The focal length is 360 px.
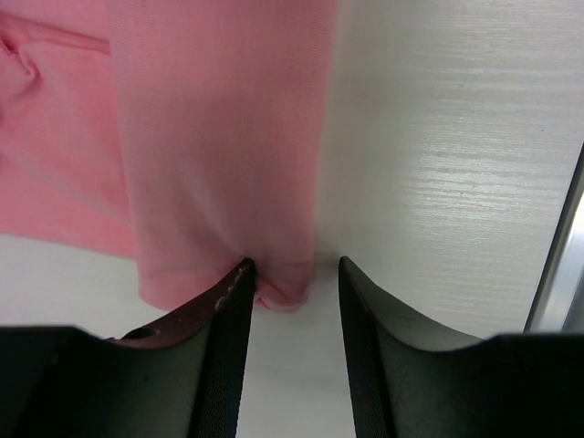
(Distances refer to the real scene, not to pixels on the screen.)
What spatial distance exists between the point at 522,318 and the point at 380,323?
0.099 meters

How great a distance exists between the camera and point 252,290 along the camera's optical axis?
138 mm

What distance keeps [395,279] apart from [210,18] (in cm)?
12.2

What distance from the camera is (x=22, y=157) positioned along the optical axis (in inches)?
6.16

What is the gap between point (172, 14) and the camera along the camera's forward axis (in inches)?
4.79

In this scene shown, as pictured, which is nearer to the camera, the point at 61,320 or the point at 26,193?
the point at 26,193

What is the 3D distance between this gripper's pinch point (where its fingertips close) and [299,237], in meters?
0.012

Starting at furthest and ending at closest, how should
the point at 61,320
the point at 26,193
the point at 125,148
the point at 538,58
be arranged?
the point at 61,320 > the point at 26,193 > the point at 125,148 > the point at 538,58

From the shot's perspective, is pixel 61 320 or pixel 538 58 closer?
pixel 538 58

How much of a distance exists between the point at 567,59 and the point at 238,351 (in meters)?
0.138

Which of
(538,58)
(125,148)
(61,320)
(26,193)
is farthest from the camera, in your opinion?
(61,320)

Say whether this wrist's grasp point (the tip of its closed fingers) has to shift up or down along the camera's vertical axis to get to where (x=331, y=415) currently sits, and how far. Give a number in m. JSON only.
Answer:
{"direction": "down", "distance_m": 0.082}

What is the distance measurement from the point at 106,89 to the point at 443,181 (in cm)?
13.3

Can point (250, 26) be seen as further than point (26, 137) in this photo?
No

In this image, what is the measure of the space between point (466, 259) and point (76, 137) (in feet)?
0.549

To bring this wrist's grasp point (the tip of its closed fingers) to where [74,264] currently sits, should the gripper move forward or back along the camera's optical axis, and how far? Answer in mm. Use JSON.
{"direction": "forward", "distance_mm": 30}

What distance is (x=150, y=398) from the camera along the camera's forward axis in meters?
0.052

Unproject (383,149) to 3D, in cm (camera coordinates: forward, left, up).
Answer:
(13.3, -3.2, 2.7)

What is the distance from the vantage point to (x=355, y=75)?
0.126 m

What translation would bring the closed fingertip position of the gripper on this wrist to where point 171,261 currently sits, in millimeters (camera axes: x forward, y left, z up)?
(9, 54, 0)

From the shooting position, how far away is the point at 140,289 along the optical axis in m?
0.167

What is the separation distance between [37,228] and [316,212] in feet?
0.449

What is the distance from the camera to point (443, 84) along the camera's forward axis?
122 millimetres

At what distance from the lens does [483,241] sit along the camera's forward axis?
13.8 cm

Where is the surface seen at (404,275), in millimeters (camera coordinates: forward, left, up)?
(149, -45, -23)

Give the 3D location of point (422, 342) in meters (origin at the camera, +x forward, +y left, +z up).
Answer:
(0.069, -0.024, -0.024)

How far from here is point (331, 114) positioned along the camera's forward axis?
13.2 centimetres
